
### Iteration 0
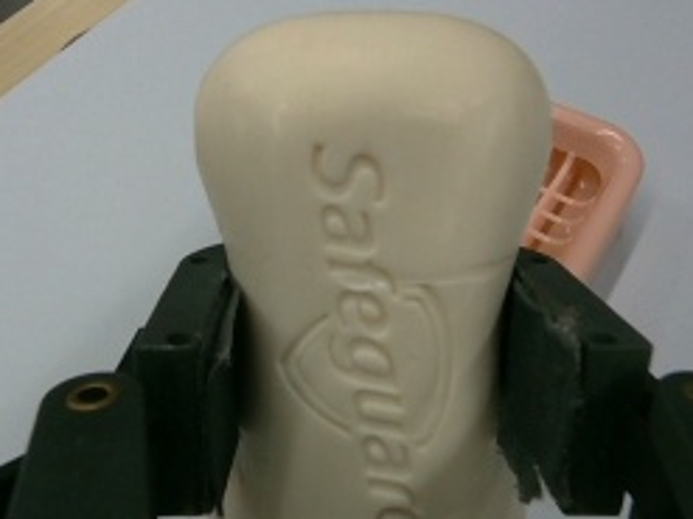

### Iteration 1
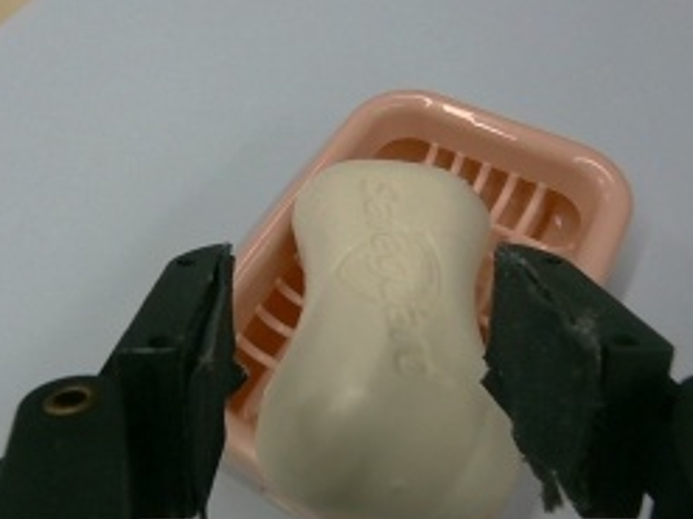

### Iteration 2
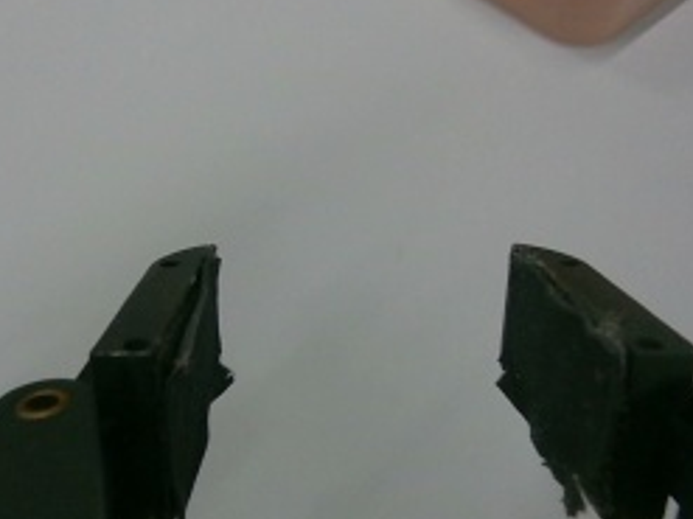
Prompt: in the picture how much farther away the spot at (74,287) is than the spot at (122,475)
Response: 13.7 cm

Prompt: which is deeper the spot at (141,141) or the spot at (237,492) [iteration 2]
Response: the spot at (141,141)

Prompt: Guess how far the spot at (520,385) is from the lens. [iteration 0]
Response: 8.7 cm

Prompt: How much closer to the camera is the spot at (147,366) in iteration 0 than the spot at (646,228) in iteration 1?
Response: 13.2 cm

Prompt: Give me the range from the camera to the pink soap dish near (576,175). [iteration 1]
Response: 17.6 cm

